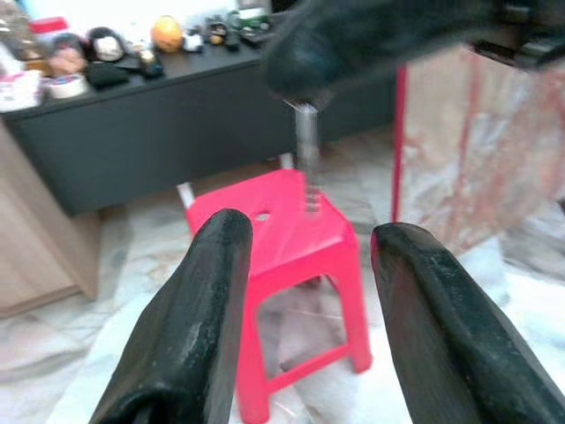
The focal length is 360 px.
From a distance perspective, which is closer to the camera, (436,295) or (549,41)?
(436,295)

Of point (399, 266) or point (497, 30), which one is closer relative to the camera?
point (399, 266)

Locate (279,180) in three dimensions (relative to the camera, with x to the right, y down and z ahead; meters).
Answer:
(-0.012, -0.066, 0.774)

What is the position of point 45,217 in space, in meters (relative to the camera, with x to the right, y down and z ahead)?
(-0.658, 0.018, 0.977)

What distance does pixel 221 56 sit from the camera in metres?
1.11

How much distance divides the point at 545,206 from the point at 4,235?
4.602 feet

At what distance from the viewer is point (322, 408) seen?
827 millimetres

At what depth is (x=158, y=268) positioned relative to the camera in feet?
4.01

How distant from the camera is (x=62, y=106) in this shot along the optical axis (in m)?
0.93

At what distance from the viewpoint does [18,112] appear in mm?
907

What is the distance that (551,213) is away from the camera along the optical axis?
1.25 meters

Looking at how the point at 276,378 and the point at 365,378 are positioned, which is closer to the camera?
the point at 276,378

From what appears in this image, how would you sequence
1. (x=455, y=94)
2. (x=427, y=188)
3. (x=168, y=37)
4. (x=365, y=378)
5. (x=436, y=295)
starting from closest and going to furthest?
(x=436, y=295) → (x=455, y=94) → (x=427, y=188) → (x=365, y=378) → (x=168, y=37)

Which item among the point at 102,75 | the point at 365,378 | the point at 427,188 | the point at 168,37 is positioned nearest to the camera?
the point at 427,188

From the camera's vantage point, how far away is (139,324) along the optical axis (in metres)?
0.06

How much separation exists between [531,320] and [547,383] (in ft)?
3.63

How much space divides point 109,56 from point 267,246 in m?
0.96

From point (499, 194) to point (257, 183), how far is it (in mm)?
543

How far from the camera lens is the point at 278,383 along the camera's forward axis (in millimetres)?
765

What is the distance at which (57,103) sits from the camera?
93.3cm

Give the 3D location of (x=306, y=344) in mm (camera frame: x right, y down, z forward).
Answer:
(58, 357, 952)

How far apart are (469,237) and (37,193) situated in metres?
1.12

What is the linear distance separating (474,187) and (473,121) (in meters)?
0.17
